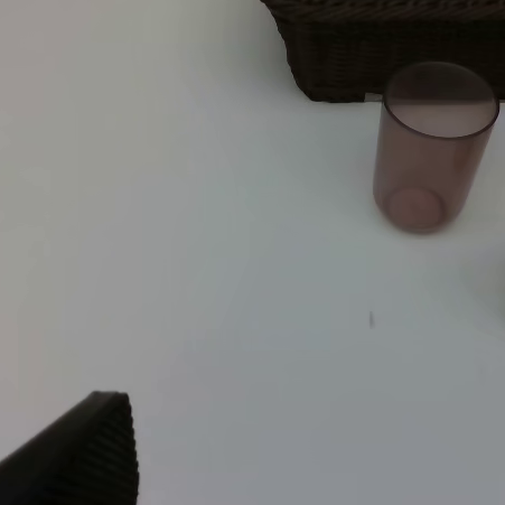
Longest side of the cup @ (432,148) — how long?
The real-world length of the cup @ (432,148) comes to approximately 112 mm.
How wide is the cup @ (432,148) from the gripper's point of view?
The breadth of the cup @ (432,148) is about 65 mm.
